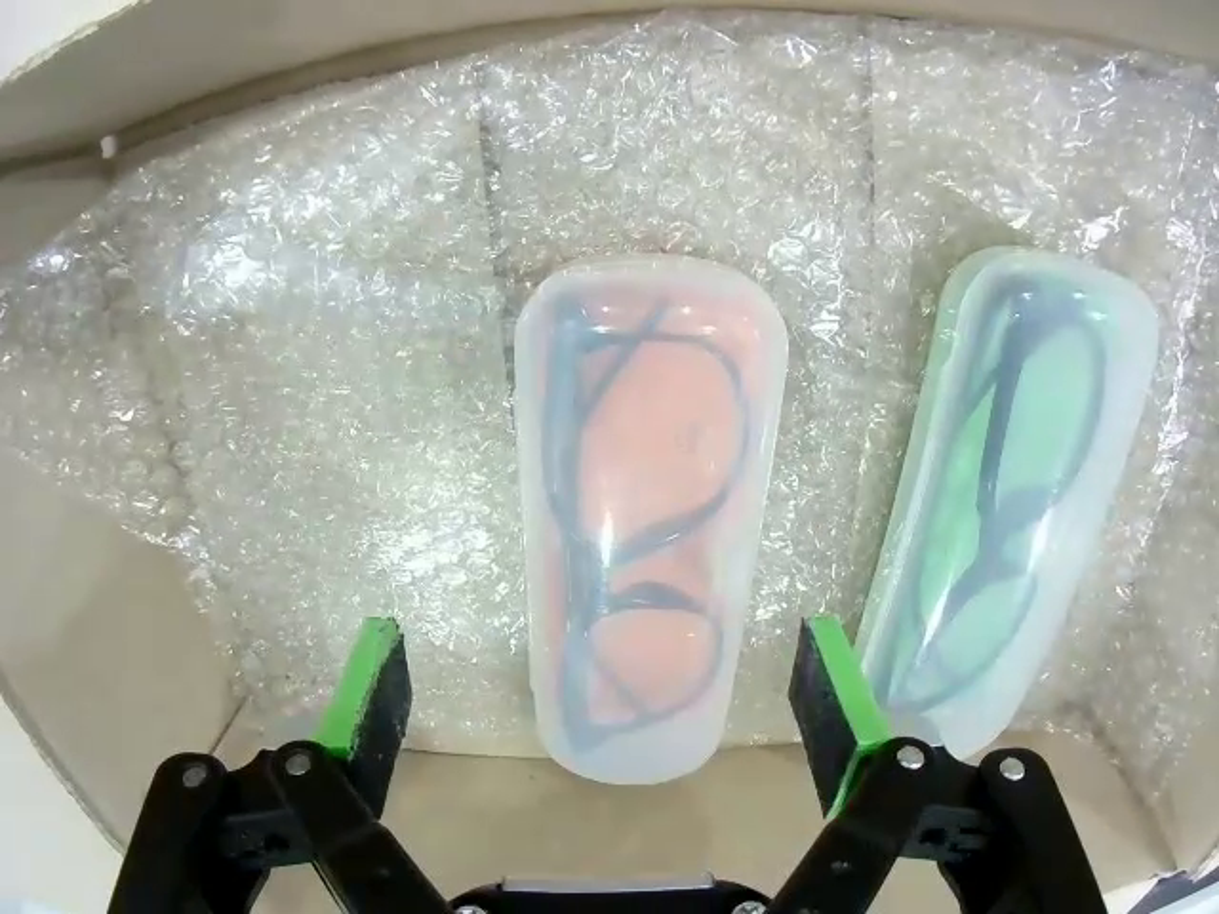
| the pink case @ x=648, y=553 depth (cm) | 18 |
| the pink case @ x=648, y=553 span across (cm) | 7 |
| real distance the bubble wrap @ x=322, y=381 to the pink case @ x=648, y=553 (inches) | 4 |
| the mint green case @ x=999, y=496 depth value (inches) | 6 |
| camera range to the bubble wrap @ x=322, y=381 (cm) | 18 |
